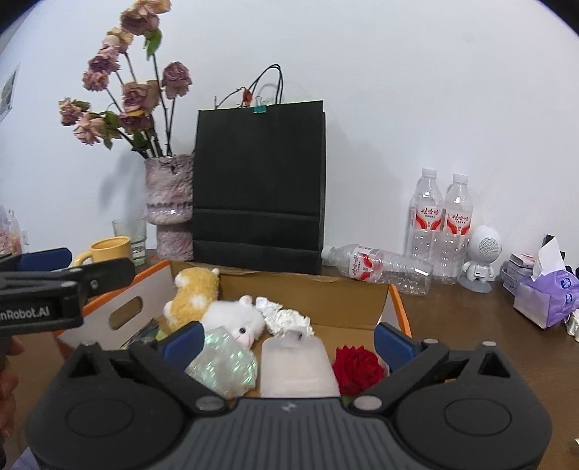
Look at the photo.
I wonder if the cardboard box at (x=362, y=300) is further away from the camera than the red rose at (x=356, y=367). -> Yes
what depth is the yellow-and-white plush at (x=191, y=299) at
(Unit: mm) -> 296 mm
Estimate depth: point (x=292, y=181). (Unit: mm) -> 444 mm
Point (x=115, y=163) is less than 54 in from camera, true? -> Yes
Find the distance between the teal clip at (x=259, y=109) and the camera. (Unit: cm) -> 43.0 cm
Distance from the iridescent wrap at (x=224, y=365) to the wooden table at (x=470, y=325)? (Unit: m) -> 0.361 m
